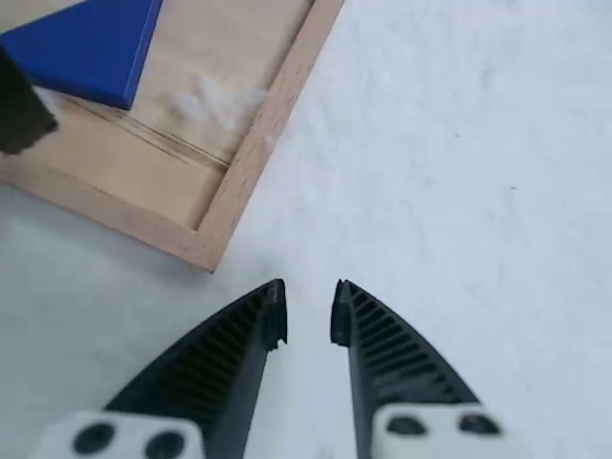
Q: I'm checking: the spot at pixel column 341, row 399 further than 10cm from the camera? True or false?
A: true
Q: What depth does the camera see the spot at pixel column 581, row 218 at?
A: 18.1cm
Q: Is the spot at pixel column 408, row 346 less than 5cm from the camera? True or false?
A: false
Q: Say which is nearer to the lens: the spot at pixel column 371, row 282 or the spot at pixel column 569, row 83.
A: the spot at pixel column 371, row 282
